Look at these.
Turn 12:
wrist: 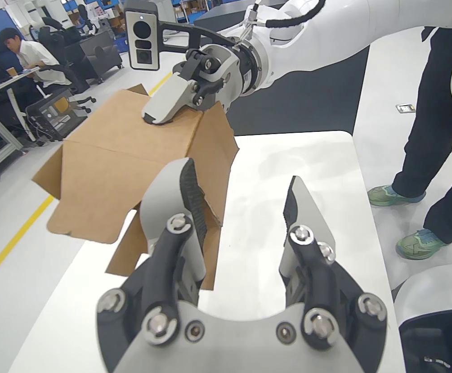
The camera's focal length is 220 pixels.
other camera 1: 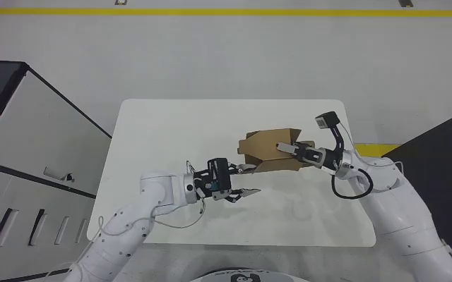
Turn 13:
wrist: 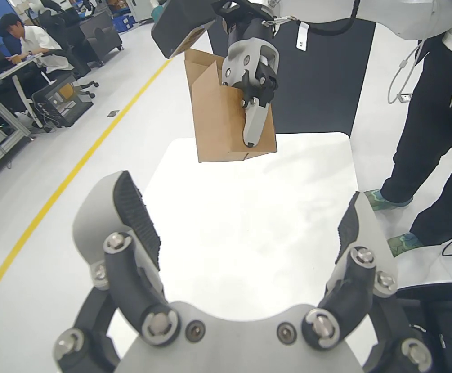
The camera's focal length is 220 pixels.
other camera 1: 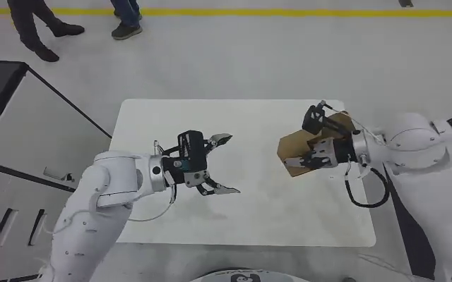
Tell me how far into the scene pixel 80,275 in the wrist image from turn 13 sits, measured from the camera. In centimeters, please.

133.1

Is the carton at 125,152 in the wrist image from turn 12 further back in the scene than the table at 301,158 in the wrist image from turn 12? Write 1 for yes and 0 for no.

0

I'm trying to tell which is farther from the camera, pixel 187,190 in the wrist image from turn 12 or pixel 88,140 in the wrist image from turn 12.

pixel 88,140 in the wrist image from turn 12

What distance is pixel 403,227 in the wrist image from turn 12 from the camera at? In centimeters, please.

98.0

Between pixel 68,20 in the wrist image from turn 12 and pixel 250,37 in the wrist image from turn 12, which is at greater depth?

pixel 68,20 in the wrist image from turn 12

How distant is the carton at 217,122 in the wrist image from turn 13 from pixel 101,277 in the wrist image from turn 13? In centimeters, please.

22.5

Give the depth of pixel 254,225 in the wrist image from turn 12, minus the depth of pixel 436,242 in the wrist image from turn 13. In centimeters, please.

-35.7

